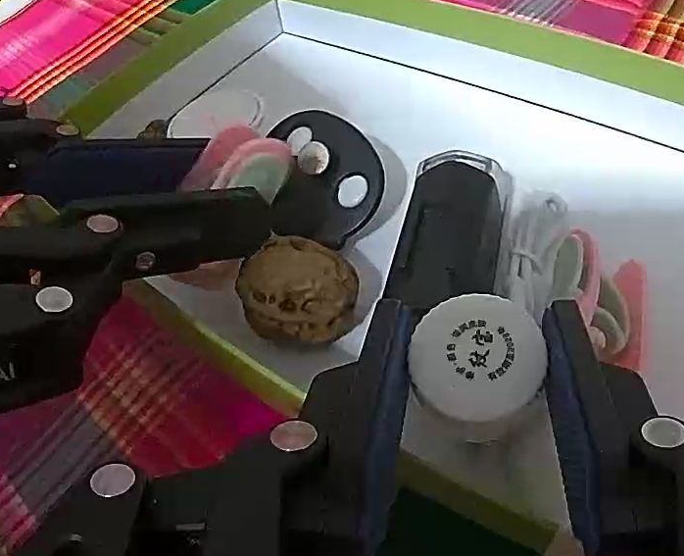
Along the viewing direction, how far away is the small white jar near [475, 360]? Give it in inches. No need to be exact. Just the number.
4
camera to the black key fob near [328, 174] distance pls
Give it in inches. No need to be exact. Just the number.
7
Determine whether the walnut near [299, 286] is positioned at a distance of less than 3 inches from the camera. Yes or no?
no
Please report the distance between the lens and the black case near [456, 237]. Give it in inches. No need to be exact. Just the number.
6
